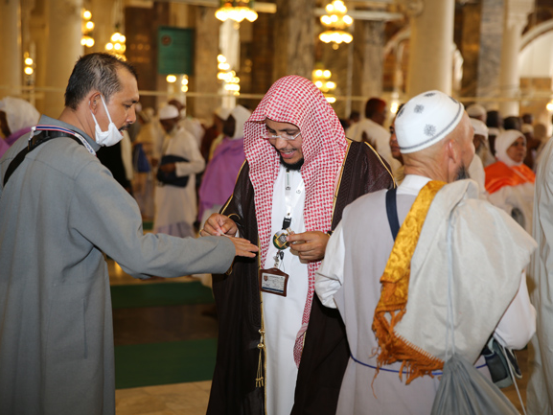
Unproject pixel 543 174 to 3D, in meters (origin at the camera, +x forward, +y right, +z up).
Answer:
(3.28, 1.35, 0.16)

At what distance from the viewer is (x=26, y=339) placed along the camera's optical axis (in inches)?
85.4

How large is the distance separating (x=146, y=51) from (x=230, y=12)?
35.7 ft

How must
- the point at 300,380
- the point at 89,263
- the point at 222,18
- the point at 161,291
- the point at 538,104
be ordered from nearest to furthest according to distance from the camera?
the point at 89,263 → the point at 300,380 → the point at 161,291 → the point at 222,18 → the point at 538,104

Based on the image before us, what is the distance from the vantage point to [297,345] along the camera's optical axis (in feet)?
9.17

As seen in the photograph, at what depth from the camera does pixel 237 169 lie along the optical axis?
21.5ft

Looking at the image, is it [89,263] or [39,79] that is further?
[39,79]

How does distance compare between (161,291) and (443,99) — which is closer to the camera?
(443,99)

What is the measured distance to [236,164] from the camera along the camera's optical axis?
21.6 ft

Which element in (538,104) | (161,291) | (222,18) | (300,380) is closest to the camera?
(300,380)

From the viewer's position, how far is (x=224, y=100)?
16581mm

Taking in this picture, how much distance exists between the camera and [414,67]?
33.6 feet

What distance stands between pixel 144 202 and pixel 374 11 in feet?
29.7

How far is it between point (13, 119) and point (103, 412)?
5.43 m

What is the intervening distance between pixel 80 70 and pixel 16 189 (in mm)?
472

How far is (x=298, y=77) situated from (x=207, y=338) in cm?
312

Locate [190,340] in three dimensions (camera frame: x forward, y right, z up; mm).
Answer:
(5435, -718, -1109)

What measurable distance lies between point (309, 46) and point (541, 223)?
1146 cm

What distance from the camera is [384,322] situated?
190cm

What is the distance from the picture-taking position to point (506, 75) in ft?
54.5

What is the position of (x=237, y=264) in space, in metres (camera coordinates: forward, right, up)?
(2.99, -0.18, -0.26)

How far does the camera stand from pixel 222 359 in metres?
2.95

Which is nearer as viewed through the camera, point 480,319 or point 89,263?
point 480,319
